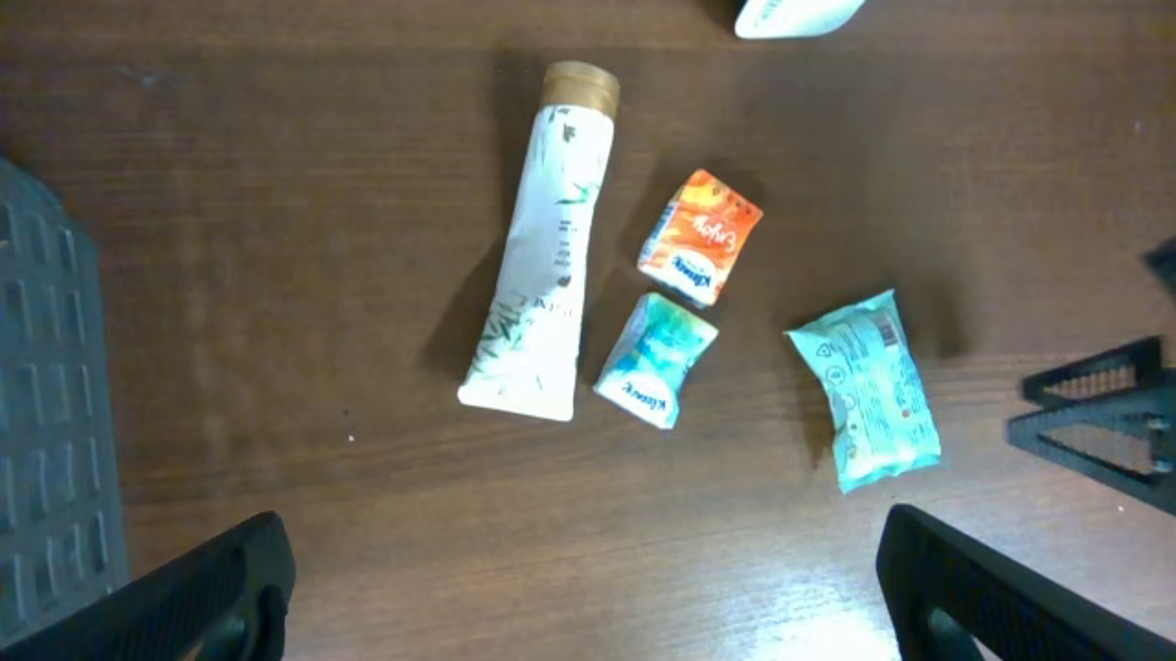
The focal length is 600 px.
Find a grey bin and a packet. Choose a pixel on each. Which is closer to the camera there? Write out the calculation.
Grey bin: at (63, 548), depth ≈ 26.2 cm
Packet: at (851, 346), depth ≈ 39.7 cm
Depths: 26.2 < 39.7
Answer: grey bin
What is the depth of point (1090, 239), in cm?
48.5
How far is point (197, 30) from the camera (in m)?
0.351
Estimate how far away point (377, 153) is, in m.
0.370
